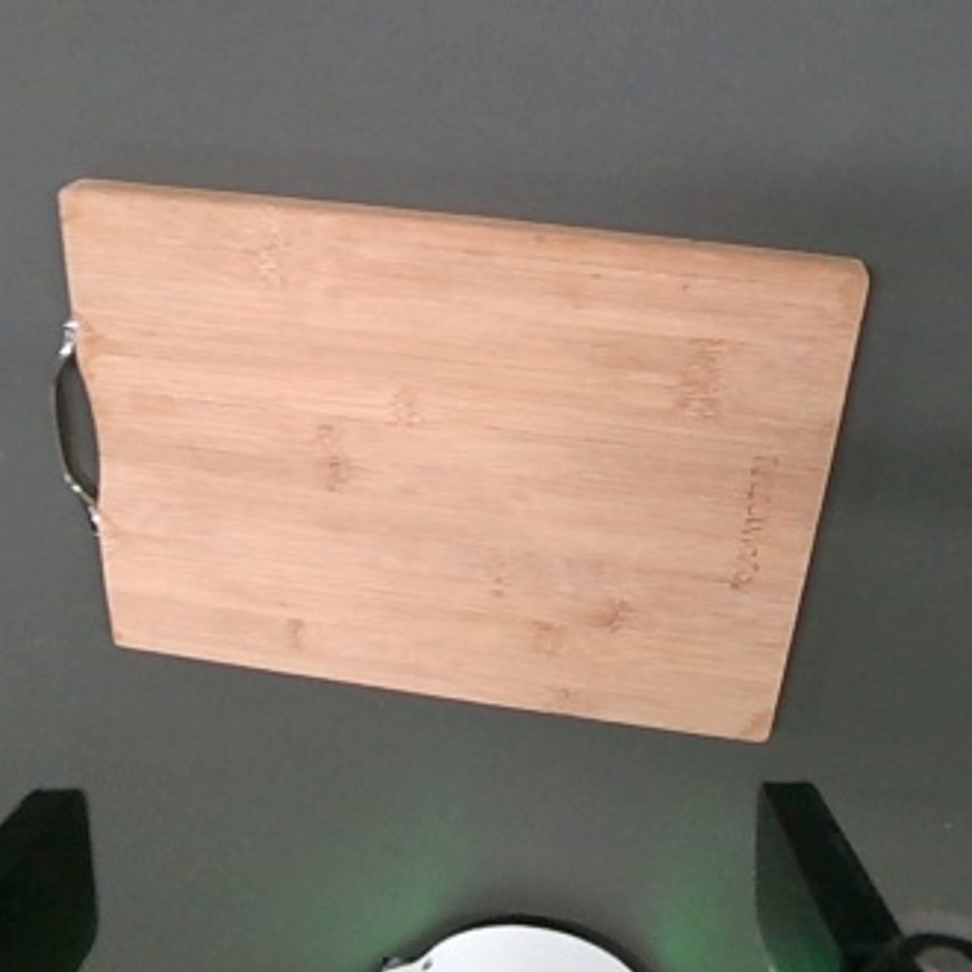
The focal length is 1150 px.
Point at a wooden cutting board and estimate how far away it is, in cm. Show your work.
Pixel: (487, 460)
Endpoints: (96, 418), (819, 502)
Apparent span = √((819 - 96)² + (502 - 418)²) = 728 px
Actual span ≈ 32.4 cm
Depth = focal length × actual span / apparent span = 1150 × 32.4 / 728 = 51.2 cm
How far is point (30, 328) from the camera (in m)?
0.520
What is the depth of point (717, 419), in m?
0.474
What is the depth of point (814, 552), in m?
0.510
